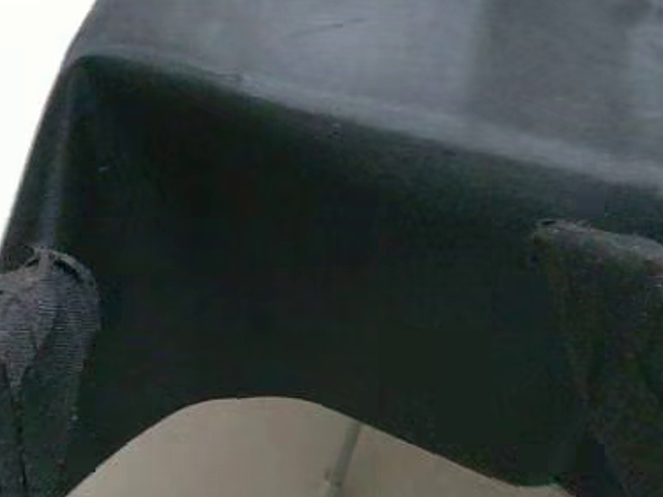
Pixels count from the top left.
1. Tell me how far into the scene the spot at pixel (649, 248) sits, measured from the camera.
Close to 8.8 cm.
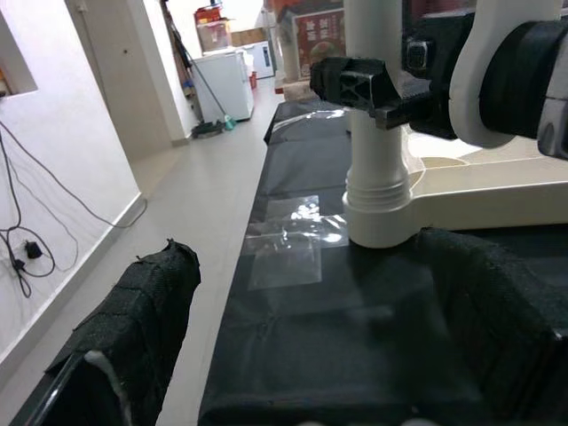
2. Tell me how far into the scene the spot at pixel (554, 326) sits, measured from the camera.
Close to 5.8 cm.
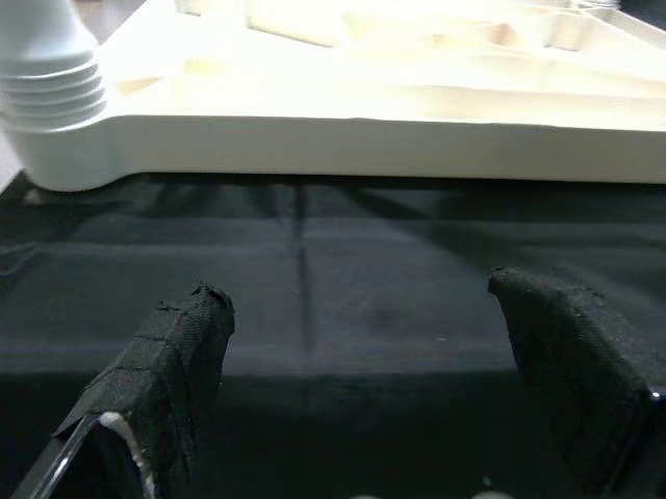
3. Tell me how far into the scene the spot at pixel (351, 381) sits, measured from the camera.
Close to 15.9 cm.
